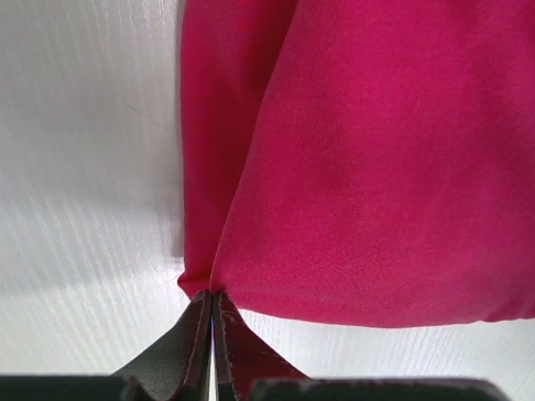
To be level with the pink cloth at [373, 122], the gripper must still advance 0.6 inches.
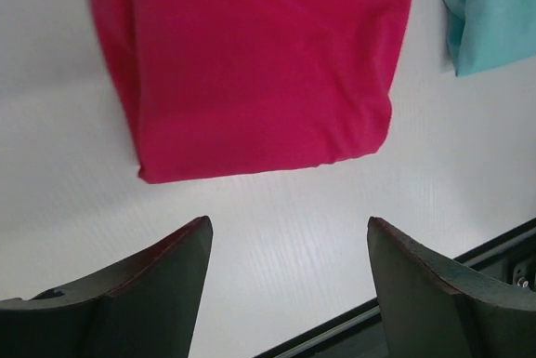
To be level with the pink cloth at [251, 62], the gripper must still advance 3.9 inches.
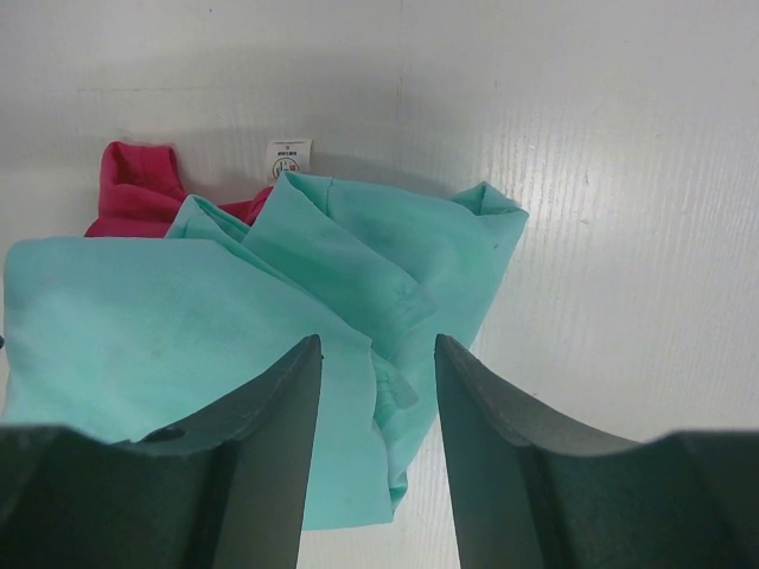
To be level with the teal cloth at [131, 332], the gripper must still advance 1.2 inches.
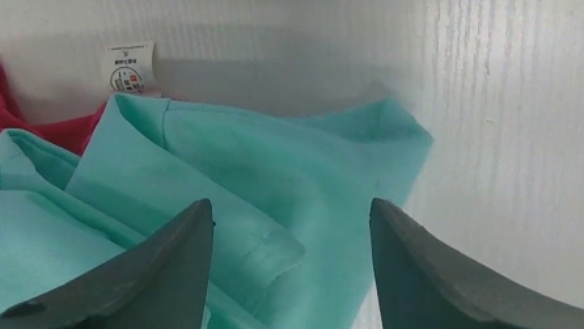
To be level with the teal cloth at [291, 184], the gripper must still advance 1.4 inches.
